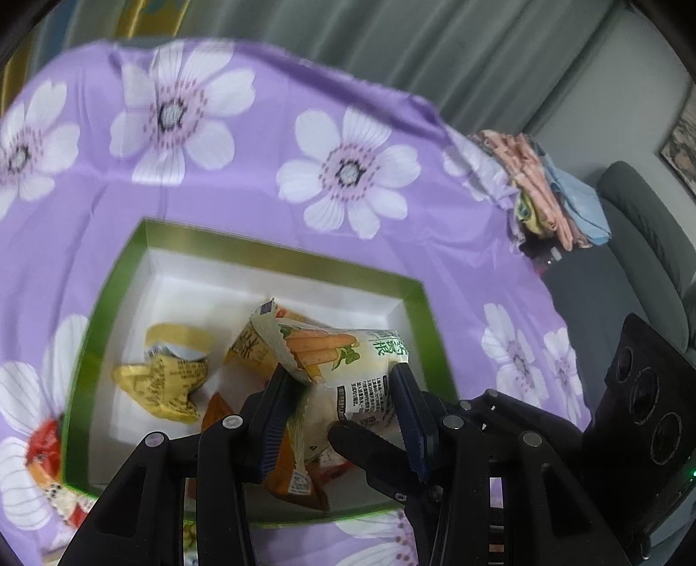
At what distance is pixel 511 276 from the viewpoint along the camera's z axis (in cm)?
60.0

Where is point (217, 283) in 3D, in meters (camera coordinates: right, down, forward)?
(-0.120, -0.001, 0.233)

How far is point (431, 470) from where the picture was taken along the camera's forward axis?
0.060 m

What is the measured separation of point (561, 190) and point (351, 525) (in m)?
0.800

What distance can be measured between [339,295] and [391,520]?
21.7 centimetres

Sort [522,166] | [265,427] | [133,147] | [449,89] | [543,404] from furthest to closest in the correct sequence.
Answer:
1. [449,89]
2. [522,166]
3. [543,404]
4. [133,147]
5. [265,427]

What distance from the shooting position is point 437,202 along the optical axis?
1.537 ft

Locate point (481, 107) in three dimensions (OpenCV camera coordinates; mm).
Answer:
(546, -729, 866)

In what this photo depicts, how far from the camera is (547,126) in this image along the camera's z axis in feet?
2.992

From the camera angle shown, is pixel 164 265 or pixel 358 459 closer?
pixel 358 459

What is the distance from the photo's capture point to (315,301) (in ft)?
0.890

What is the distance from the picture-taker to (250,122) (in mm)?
324

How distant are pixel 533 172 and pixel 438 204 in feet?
1.072

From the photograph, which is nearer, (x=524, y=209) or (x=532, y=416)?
(x=532, y=416)

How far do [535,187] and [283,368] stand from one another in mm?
704

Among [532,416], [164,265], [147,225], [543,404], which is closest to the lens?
[532,416]

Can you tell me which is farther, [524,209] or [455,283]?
[524,209]

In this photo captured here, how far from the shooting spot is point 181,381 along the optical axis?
13.7 cm

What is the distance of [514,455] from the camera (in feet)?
0.190

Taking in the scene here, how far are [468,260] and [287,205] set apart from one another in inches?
14.02

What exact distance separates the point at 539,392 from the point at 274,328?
491 millimetres

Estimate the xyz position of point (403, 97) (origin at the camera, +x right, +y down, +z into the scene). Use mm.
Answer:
(86, -291, 354)

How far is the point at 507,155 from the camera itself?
555mm
